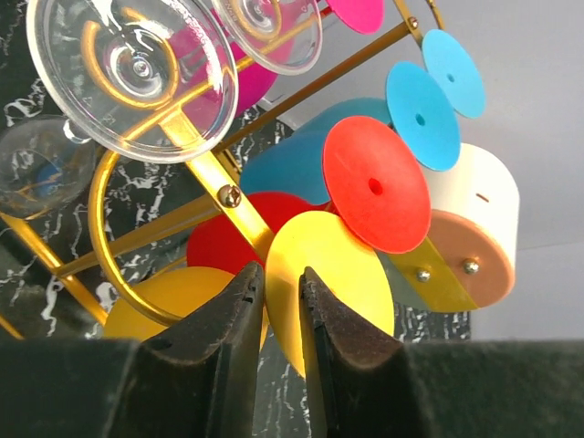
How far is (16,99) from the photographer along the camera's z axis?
40.1cm

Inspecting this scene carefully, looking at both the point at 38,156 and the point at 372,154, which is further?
the point at 38,156

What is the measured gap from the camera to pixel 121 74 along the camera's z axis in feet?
0.424

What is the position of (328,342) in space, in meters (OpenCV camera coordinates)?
(0.007, 0.024, 0.075)

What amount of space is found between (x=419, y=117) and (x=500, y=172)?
0.427 m

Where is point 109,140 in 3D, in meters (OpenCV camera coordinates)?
(-0.054, -0.023, 0.115)

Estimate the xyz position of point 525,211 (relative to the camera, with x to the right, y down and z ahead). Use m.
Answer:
(0.494, -0.016, 0.839)

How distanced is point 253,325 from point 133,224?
1.285 ft

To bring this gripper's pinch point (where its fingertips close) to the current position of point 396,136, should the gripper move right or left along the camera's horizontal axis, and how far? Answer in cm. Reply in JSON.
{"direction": "right", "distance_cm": 6.2}

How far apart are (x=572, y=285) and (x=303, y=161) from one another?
887 mm

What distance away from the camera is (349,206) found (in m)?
0.180

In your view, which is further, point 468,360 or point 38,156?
point 38,156

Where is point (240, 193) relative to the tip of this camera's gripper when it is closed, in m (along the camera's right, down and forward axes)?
(-0.014, -0.029, 0.000)

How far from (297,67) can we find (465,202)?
1.400ft

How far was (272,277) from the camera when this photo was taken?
0.143 meters

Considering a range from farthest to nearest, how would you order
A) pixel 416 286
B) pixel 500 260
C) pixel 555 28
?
pixel 416 286, pixel 500 260, pixel 555 28

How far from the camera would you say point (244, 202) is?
153 mm

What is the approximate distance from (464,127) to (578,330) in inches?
21.80

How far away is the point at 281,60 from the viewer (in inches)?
7.04

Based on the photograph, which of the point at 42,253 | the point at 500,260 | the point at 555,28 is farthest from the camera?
the point at 500,260

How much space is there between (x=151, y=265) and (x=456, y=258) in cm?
41.4

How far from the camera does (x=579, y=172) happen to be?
27.40 inches

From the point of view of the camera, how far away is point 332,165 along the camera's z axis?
0.182 meters

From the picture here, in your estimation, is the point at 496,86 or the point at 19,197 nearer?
the point at 19,197

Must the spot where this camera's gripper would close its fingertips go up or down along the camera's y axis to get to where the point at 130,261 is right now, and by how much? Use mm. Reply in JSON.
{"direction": "down", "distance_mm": 29}

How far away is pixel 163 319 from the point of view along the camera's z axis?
163mm

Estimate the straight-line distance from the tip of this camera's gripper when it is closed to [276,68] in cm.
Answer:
8.9
